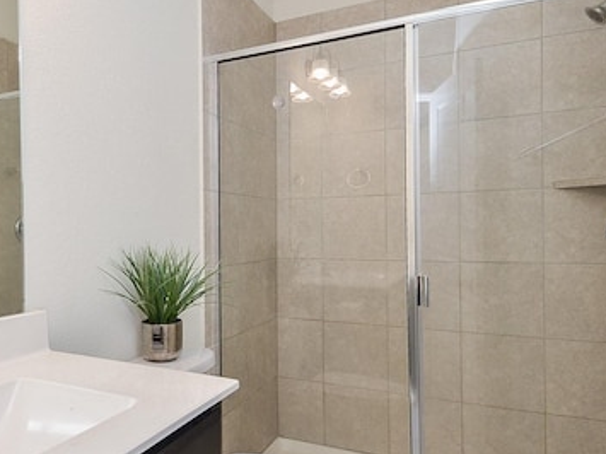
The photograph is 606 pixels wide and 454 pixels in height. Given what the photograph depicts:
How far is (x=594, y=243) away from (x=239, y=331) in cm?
139

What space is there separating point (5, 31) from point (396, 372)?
174 centimetres

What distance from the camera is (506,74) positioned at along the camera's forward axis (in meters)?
2.02

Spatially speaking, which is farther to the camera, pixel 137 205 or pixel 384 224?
pixel 384 224

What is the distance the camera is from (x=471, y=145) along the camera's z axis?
2005 millimetres

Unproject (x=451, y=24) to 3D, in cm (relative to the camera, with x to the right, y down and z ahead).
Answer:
(50, -70, 181)

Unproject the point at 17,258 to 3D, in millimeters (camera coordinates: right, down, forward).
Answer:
(-660, 73, 1036)

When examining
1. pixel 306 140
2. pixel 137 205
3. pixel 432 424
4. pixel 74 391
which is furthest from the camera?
pixel 306 140

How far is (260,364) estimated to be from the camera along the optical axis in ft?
7.03

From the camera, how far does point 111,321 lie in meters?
1.32

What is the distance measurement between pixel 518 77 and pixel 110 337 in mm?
1768

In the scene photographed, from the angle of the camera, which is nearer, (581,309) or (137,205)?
(137,205)

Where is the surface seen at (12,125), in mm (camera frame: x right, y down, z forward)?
(-671, -235, 1045)

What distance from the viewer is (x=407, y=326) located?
1911 millimetres

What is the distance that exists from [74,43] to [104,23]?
0.16 meters

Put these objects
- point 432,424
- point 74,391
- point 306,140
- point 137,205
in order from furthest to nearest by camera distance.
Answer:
1. point 306,140
2. point 432,424
3. point 137,205
4. point 74,391

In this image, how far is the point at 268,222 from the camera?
2.22m

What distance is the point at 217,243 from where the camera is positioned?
1.94 meters

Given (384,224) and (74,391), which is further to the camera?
(384,224)

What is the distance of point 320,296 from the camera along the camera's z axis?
2216mm

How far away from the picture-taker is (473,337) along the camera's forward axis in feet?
6.60

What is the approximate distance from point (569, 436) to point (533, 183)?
98 cm

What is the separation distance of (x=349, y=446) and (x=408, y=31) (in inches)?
65.4
